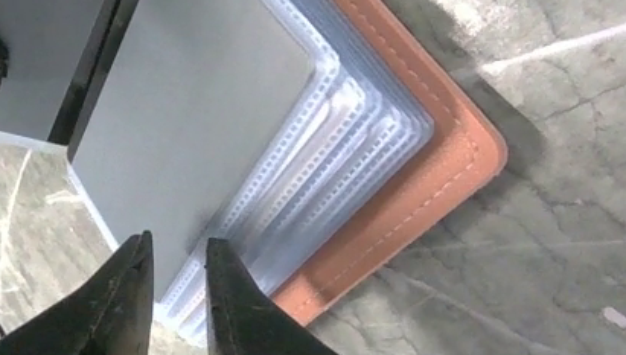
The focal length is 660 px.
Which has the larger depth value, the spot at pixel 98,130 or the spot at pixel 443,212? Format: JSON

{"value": "spot at pixel 98,130"}

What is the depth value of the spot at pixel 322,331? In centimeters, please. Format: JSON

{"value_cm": 17.1}

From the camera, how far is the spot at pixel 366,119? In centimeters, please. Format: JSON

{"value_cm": 11.8}

